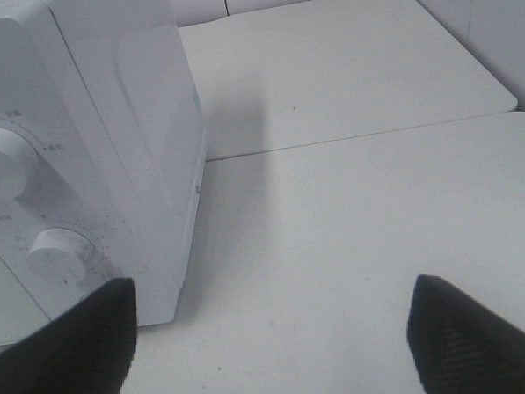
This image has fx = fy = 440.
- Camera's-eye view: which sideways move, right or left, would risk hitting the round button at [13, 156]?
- Left
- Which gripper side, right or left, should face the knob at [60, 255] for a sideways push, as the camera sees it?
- Left
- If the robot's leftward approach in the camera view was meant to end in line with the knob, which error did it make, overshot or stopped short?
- Stopped short
